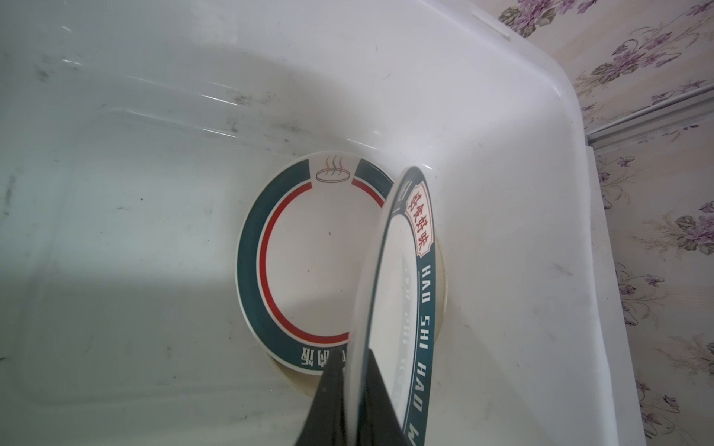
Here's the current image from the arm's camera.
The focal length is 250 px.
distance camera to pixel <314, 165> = 21.5 centimetres
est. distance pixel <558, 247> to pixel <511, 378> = 11.1 centimetres
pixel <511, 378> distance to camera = 21.3 centimetres
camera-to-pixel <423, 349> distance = 18.5 centimetres
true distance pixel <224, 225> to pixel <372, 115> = 16.6 centimetres
